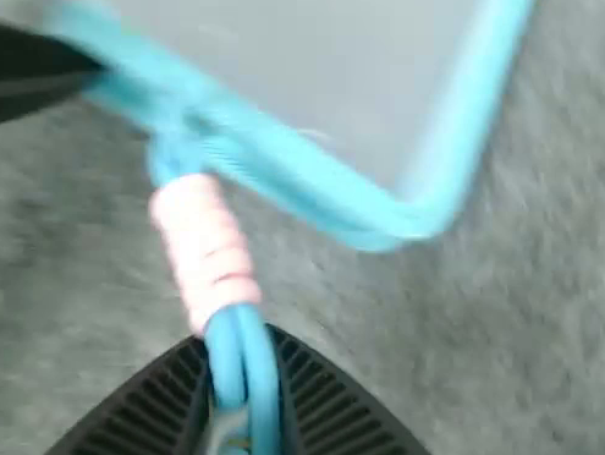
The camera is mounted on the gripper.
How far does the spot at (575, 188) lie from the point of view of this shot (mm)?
Roughly 247mm.
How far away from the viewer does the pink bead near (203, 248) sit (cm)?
About 12.2cm.
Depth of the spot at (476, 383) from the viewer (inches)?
9.4in from the camera.
